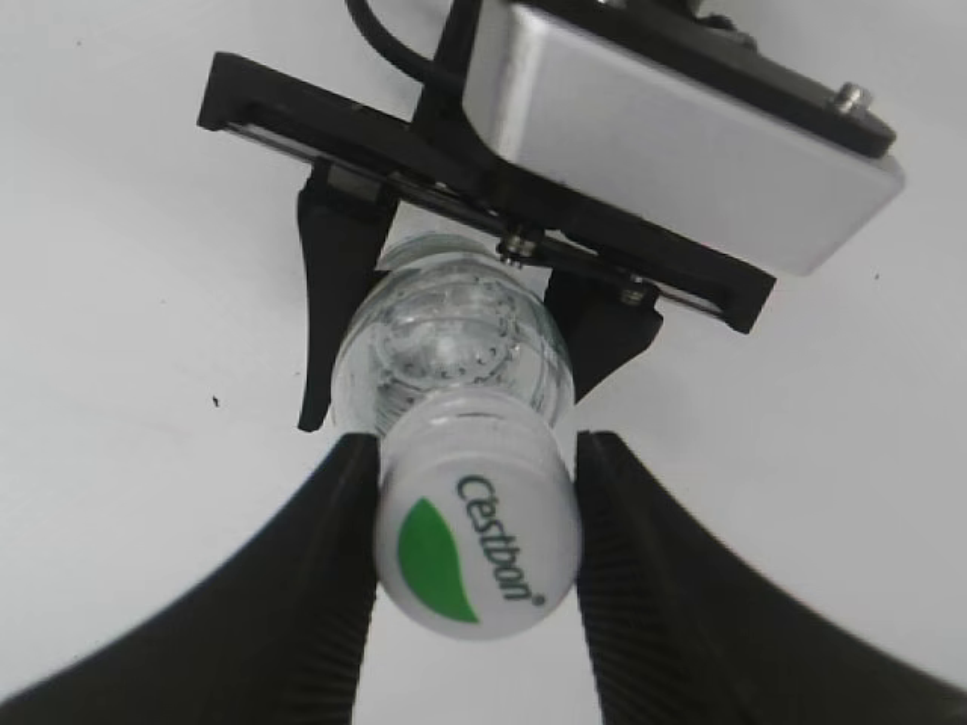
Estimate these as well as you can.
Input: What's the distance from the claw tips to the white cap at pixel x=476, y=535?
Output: The gap is 1.5 cm.
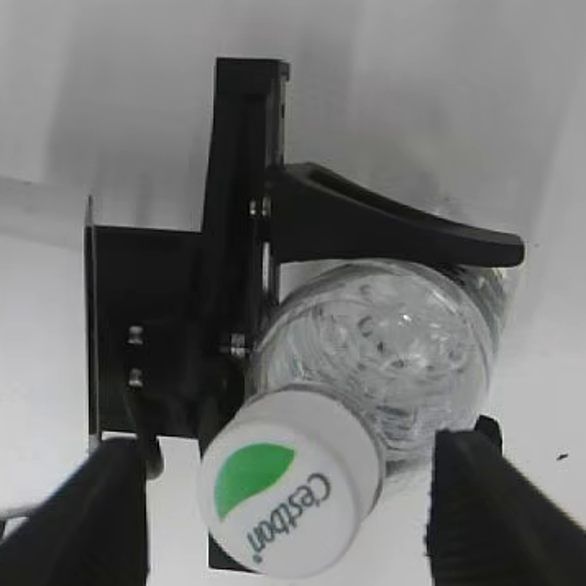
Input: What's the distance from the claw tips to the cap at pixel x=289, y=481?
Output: The gap is 1.9 cm.
